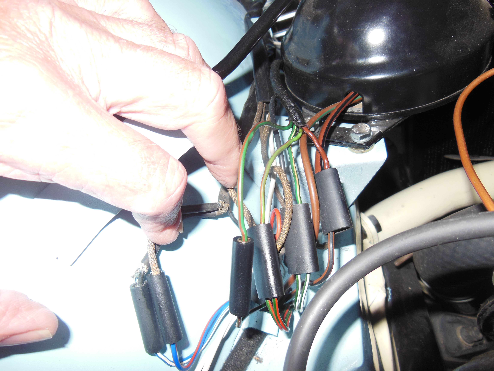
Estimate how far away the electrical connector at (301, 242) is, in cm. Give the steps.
Edge pixels: (294, 204), (303, 273)
Real span ≈ 3.4 cm
Apparent span = √((303 − 294)² + (273 − 204)²) = 70 px
Focal length ≈ 360 px
Depth = focal length × real span / apparent span = 360 × 3.4 / 70 = 17.5 cm
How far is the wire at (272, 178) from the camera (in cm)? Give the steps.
Edge pixels: (272, 130), (267, 223)
Real span ≈ 4.8 cm
Apparent span = √((272 − 267)² + (223 − 130)²) = 93 px
Depth = focal length × real span / apparent span = 360 × 4.8 / 93 = 18.6 cm
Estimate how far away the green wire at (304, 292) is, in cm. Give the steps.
Edge pixels: (308, 273), (299, 312)
Real span ≈ 1.9 cm
Apparent span = √((308 − 299)² + (312 − 273)²) = 40 px
Depth = focal length × real span / apparent span = 360 × 1.9 / 40 = 17.1 cm
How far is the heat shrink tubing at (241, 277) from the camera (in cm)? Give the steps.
Edge pixels: (240, 236), (235, 315)
Real span ≈ 3.5 cm
Apparent span = √((240 − 235)² + (315 − 236)²) = 79 px
Depth = focal length × real span / apparent span = 360 × 3.5 / 79 = 15.9 cm
